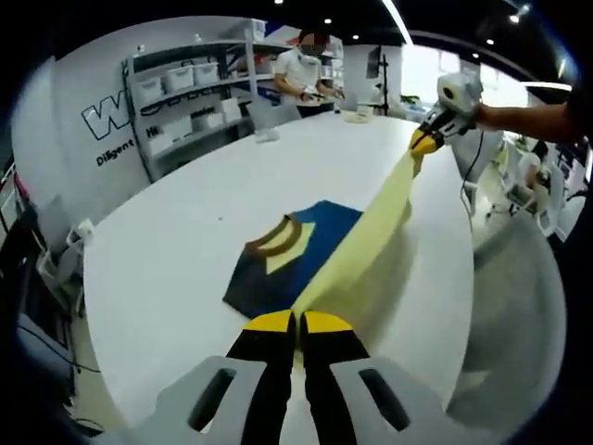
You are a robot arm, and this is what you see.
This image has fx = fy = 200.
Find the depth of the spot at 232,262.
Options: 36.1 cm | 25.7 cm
36.1 cm
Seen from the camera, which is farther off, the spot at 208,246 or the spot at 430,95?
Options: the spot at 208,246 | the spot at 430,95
the spot at 430,95
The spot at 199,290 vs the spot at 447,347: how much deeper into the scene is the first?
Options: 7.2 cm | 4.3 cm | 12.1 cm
12.1 cm
